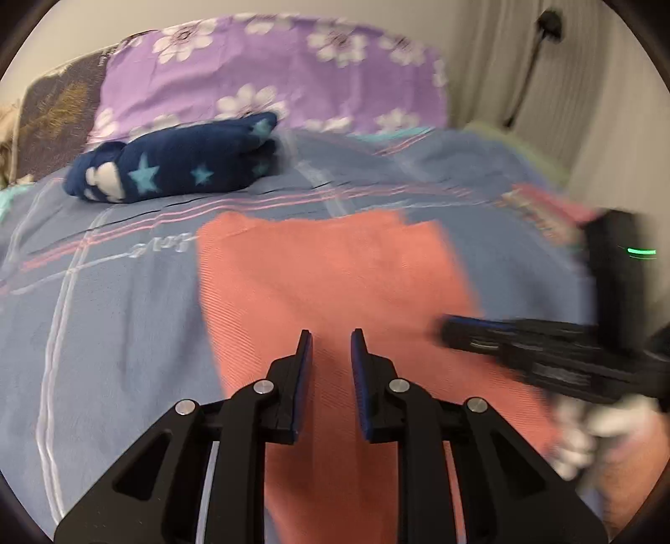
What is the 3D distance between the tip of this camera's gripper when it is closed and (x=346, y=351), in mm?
18

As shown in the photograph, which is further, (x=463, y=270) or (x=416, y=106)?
(x=416, y=106)

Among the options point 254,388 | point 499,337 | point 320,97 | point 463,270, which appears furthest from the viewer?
point 320,97

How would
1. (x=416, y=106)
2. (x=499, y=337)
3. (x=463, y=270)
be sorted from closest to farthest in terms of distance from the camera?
(x=499, y=337) → (x=463, y=270) → (x=416, y=106)

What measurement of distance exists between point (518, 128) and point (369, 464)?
1364 mm

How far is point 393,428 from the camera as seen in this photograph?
2.46 inches

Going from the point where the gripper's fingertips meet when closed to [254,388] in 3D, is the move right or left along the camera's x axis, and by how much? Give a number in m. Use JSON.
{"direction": "left", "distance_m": 0.024}

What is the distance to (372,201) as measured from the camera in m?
0.305

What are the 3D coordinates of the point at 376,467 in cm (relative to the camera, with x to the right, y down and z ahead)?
(2.3, 9.9, 10.3)

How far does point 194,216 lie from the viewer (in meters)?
0.243

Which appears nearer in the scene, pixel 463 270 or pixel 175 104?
pixel 463 270

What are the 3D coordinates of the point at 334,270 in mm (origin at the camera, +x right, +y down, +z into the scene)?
(2, -2, 192)

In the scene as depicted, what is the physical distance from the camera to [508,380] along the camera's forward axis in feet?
0.460

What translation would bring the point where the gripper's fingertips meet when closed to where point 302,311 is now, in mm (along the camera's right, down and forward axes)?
(-17, -12, 23)

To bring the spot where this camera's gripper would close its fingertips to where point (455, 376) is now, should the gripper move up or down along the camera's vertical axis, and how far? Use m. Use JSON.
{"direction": "down", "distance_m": 0.031}

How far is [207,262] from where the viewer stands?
0.168 metres

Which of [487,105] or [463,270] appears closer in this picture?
[463,270]

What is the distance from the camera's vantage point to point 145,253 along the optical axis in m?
0.199

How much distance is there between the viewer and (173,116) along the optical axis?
605mm

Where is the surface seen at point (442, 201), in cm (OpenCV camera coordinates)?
(16.2, -10.5, 34.3)

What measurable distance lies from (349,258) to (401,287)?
0.047 metres

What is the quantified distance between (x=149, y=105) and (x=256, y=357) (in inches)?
36.69

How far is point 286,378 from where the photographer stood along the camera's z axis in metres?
0.083

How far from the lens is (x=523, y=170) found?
0.607m

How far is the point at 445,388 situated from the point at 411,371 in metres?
0.025

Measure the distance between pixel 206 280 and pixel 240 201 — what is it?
0.469 ft

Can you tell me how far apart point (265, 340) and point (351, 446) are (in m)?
0.072
